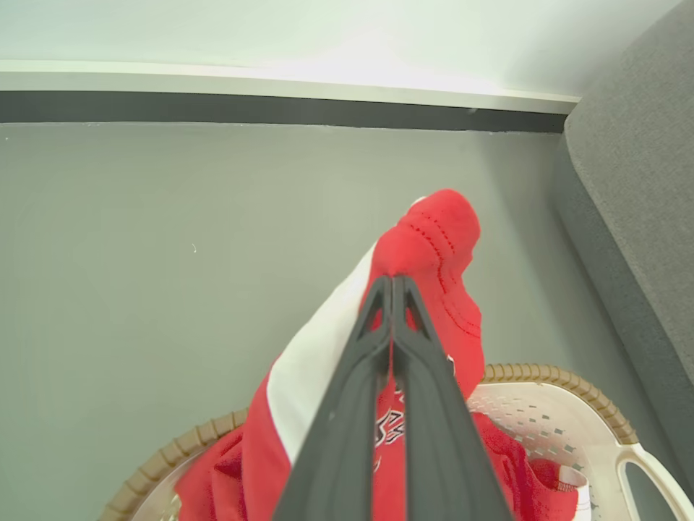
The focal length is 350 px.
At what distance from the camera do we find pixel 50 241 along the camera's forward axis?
0.329m

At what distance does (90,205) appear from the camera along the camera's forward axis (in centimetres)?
35.0

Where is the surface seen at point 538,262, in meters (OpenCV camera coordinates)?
(0.242, 0.002, 0.415)

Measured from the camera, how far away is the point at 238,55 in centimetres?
36.7

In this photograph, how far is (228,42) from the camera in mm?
356

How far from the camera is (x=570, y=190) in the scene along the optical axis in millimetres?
371

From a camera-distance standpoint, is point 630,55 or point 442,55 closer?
point 630,55

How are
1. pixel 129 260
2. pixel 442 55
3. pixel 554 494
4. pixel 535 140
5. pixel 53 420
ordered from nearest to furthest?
pixel 554 494 → pixel 53 420 → pixel 129 260 → pixel 442 55 → pixel 535 140

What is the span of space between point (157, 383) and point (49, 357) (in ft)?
0.277

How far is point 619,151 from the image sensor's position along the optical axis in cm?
30.3

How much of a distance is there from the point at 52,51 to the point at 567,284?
587 millimetres

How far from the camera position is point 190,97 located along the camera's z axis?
0.389 metres

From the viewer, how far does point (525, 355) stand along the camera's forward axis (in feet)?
1.177

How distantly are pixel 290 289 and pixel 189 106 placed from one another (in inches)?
9.09

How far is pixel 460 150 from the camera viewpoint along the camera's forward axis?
1.555 ft

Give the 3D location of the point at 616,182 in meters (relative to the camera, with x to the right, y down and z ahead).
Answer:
(0.260, -0.076, 0.308)

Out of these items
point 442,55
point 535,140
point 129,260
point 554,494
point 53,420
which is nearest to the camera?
point 554,494

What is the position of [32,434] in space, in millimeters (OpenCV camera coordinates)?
(-231, 128, 264)

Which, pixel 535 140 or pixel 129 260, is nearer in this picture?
pixel 129 260

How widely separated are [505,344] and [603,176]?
0.654ft

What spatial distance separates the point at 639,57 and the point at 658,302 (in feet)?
0.738

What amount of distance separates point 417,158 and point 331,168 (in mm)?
117
